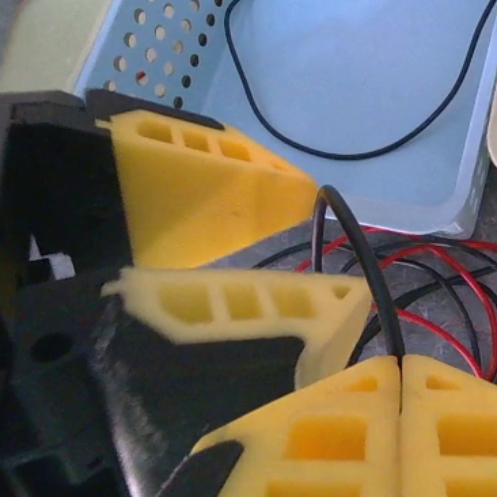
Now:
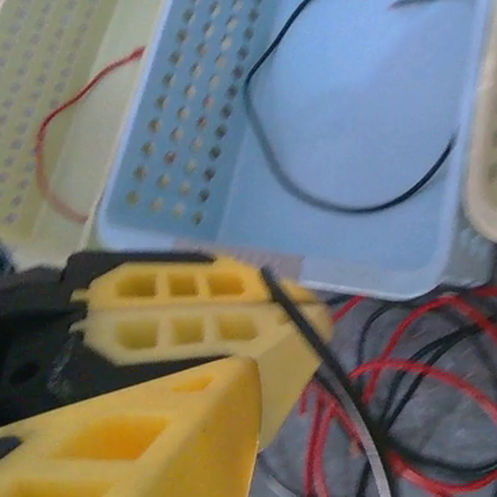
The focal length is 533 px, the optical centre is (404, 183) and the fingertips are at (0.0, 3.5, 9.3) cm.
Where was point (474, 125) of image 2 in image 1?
out of view
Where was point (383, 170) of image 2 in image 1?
[367, 120]
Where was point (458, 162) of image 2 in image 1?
[485, 101]
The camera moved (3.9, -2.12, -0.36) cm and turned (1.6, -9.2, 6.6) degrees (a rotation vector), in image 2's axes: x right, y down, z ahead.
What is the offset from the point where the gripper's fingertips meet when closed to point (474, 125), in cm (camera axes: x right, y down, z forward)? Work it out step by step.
Match in image 1: out of view, so can't triangulate
Depth ≈ 20.5 cm
Right of the camera = (x - centre x) * depth / focal length = (474 - 404) * 20.5 / 533 = 2.7 cm
Down from the camera = (y - centre y) * depth / focal length = (125 - 183) * 20.5 / 533 = -2.2 cm
Offset = (right, down, depth) - fingertips = (2.7, -2.2, 20.5) - (0.0, 3.5, 9.3) = (2.7, -5.7, 11.2) cm
Between the fingers? no
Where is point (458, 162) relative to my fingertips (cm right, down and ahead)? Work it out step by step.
Match in image 1: (485, 101)
Lens distortion: small
Without the rotation = (485, 101) rotated by (-1.6, 9.2, -6.6) degrees = (565, 99)
Disparity in x = 565 - 458 = 107 px
Pixels from centre = 565 - 404 = 161 px
Depth = (focal length * move right - pixels from centre * move ahead) / disparity = (533 * 3.9 - 161 * (-0.36)) / 107 = (2078.7 - (-57.96)) / 107 = 2136.66 / 107 = 20.0 cm
Right of the camera = (x - centre x) * depth / focal length = (458 - 404) * 20.0 / 533 = 2.0 cm
Down from the camera = (y - centre y) * depth / focal length = (162 - 183) * 20.0 / 533 = -0.8 cm
Offset = (right, down, depth) - fingertips = (2.0, -0.8, 20.0) - (0.0, 3.5, 9.3) = (2.0, -4.3, 10.7) cm
Between the fingers? no
